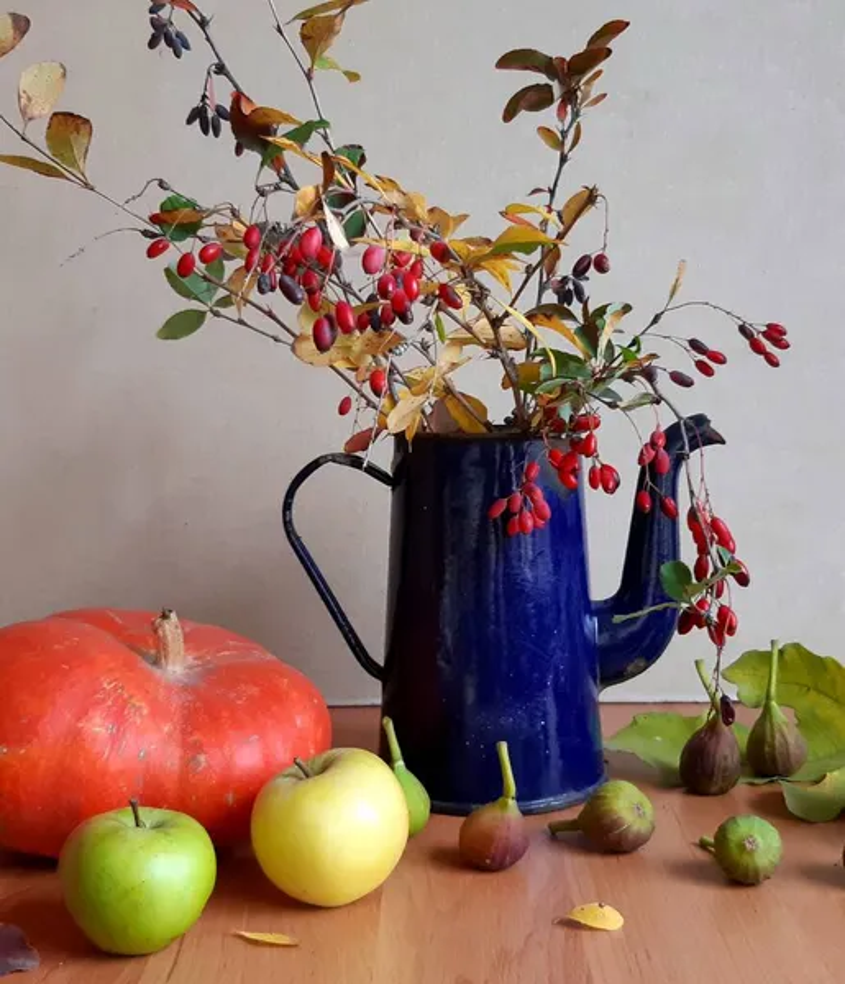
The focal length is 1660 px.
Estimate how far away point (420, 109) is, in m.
1.06
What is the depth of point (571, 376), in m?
0.82
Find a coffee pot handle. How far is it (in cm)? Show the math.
Pixel: (312, 561)
Endpoints: (319, 458), (371, 676)
Span in pixels = √((371 - 319)² + (676 - 458)²) = 224 px
Real span ≈ 12.3 cm
Distance from the camera = focal length · real span / span in pixels = 1660 · 12.3 / 224 = 91.2 cm
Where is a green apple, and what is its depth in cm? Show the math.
Pixel: (137, 878)
Endpoints: (68, 907), (212, 847)
Span in pixels = √((212 - 68)² + (907 - 847)²) = 156 px
Real span ≈ 6.8 cm
Distance from the camera = focal length · real span / span in pixels = 1660 · 6.8 / 156 = 72.4 cm
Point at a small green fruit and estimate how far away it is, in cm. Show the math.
Pixel: (407, 783)
Endpoints: (386, 717), (424, 827)
Span in pixels = √((424 - 386)² + (827 - 717)²) = 116 px
Real span ≈ 5.7 cm
Distance from the camera = focal length · real span / span in pixels = 1660 · 5.7 / 116 = 81.6 cm
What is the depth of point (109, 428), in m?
1.07
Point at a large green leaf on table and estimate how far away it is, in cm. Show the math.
Pixel: (663, 740)
Endpoints: (604, 745), (747, 733)
Span in pixels = √((747 - 604)² + (745 - 733)²) = 144 px
Real span ≈ 8.2 cm
Distance from the camera = focal length · real span / span in pixels = 1660 · 8.2 / 144 = 94.5 cm
